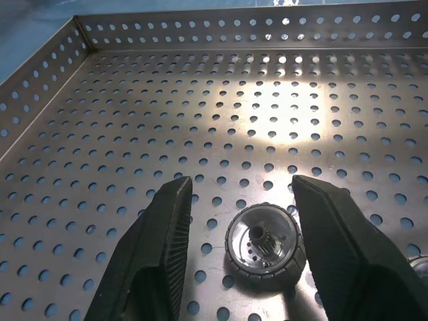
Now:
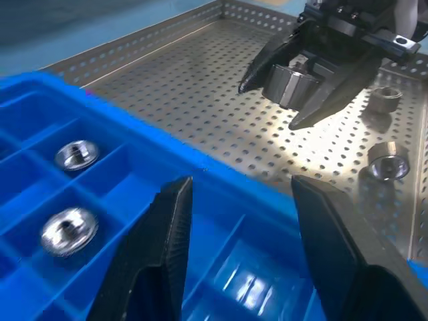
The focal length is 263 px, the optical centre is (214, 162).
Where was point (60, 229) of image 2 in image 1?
out of view
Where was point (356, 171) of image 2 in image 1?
out of view
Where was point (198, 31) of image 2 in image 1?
[54, 103]
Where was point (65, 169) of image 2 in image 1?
out of view
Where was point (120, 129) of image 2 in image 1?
out of view
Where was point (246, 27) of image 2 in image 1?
[138, 56]
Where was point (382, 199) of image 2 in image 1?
out of view
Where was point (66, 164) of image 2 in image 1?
out of view
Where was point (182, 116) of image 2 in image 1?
out of view
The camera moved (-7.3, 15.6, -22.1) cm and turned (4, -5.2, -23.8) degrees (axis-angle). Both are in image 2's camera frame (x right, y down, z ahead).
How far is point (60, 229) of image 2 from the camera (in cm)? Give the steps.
Same point in image 1: out of view, so can't triangulate
Depth by eye ≈ 16.8 cm
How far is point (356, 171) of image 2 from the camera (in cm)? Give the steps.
Same point in image 1: out of view, so can't triangulate
Depth by eye ≈ 27.4 cm
